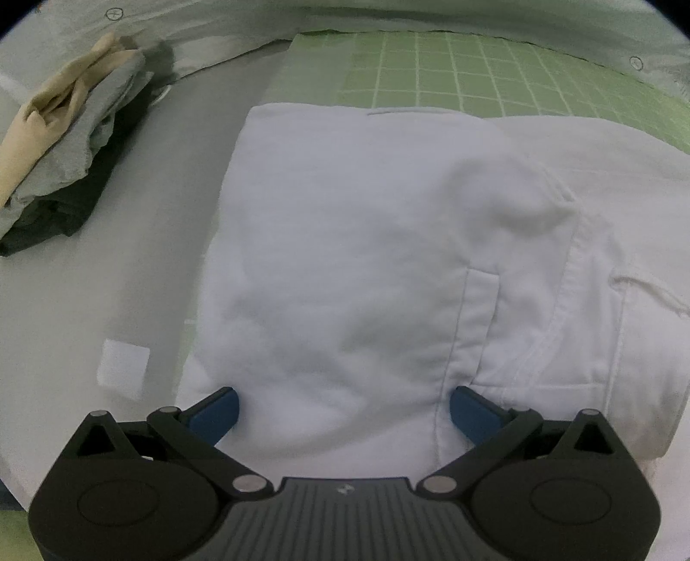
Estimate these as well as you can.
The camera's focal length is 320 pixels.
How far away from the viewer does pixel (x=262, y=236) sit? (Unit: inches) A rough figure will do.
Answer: 6 in
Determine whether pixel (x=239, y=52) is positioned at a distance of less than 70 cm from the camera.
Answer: yes
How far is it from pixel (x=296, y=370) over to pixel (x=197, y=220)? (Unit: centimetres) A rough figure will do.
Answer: 16 cm
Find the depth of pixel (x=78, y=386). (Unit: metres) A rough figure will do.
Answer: 0.20 m
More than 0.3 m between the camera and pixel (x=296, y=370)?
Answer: no
